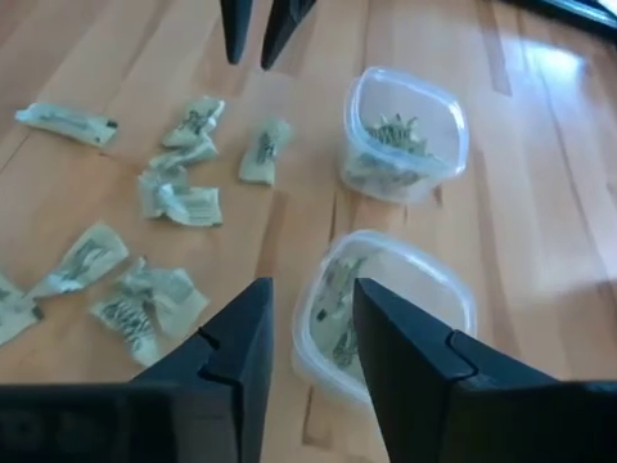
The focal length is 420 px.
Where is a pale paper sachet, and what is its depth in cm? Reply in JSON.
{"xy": [93, 129], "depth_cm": 27.6}
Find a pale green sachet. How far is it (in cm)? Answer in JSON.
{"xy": [98, 251], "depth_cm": 23.4}
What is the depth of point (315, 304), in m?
0.24
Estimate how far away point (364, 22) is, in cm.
44.0
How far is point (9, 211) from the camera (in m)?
0.24
